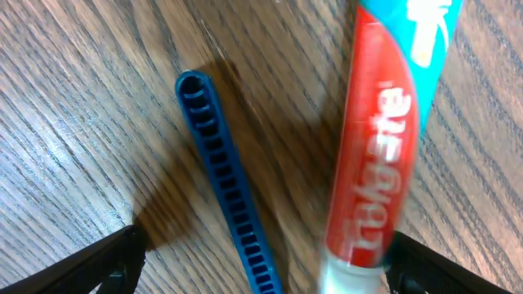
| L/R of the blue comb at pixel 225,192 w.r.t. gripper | left |
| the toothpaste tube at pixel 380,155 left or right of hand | right |
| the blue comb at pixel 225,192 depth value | 8.3 centimetres |
